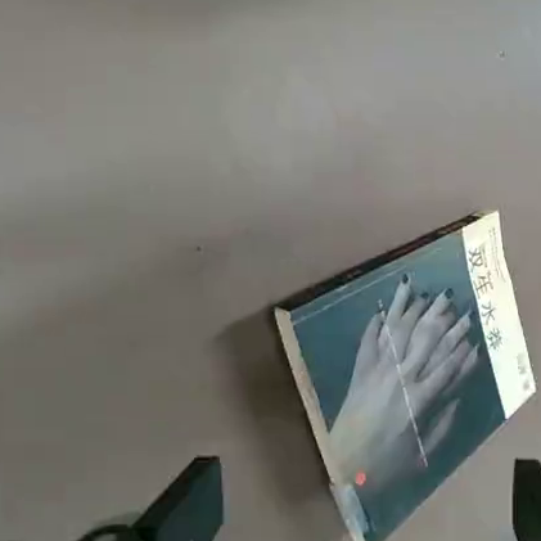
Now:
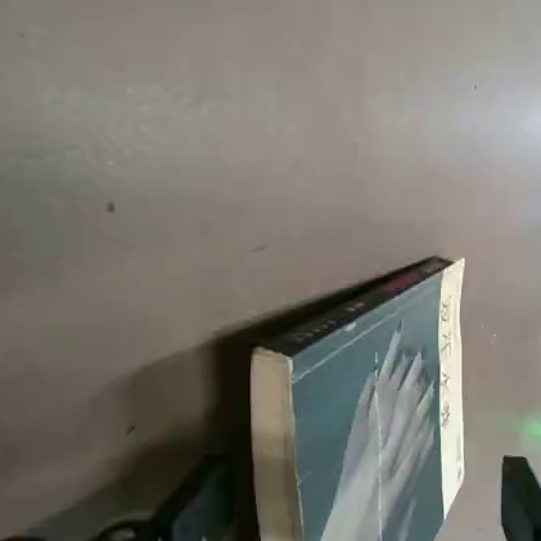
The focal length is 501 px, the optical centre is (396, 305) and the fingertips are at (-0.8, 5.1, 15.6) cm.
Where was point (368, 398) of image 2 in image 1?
[377, 330]
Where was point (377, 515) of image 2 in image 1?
[405, 405]
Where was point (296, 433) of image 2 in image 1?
[302, 353]
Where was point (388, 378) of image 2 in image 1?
[400, 315]
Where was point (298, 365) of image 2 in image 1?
[295, 315]
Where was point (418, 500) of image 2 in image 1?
[462, 399]
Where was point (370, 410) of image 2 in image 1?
[380, 337]
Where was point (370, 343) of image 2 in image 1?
[371, 294]
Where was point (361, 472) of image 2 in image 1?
[377, 376]
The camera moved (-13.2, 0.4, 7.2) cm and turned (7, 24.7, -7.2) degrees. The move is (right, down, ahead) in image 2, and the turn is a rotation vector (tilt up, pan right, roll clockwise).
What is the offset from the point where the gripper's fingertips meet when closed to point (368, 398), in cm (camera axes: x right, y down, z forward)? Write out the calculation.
In image 1: (377, 330)
Lens distortion: small
With the camera's turn undone = (377, 330) rotated by (-7, -24.7, 7.2) degrees = (132, 382)
Shift in x = 132 - 368 = -236 px
Pixels from centre = 132 - 396 = -264 px
Depth = (focal length * move right - pixels from centre * move ahead) / shift = (501 * (-13.2) - (-264) * 7.2) / (-236) = (-6613.2 - (-1900.8)) / (-236) = -4712.4 / (-236) = 20.0 cm
Right of the camera = (x - centre x) * depth / focal length = (368 - 396) * 20.0 / 501 = -1.1 cm
Down from the camera = (y - centre y) * depth / focal length = (398 - 305) * 20.0 / 501 = 3.7 cm
From the fingertips = (right, down, depth) - fingertips = (-1.1, 3.7, 20.0) - (-0.8, 5.1, 15.6) = (-0.3, -1.4, 4.4) cm
Between the fingers? no
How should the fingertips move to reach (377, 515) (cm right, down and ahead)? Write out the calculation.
In image 1: (405, 405)
Lens distortion: small
With the camera's turn undone = (405, 405) rotated by (-7, -24.7, 7.2) degrees = (153, 470)
Shift in x = 153 - 377 = -224 px
Pixels from centre = 153 - 396 = -243 px
Depth = (focal length * move right - pixels from centre * move ahead) / shift = (501 * (-13.2) - (-243) * 7.2) / (-224) = (-6613.2 - (-1749.6)) / (-224) = -4863.6 / (-224) = 21.7 cm
Right of the camera = (x - centre x) * depth / focal length = (377 - 396) * 21.7 / 501 = -0.8 cm
Down from the camera = (y - centre y) * depth / focal length = (515 - 305) * 21.7 / 501 = 9.1 cm
From the fingertips = (right, down, depth) - fingertips = (-0.8, 9.1, 21.7) - (-0.8, 5.1, 15.6) = (0.0, 4.0, 6.1) cm
Between the fingers? no
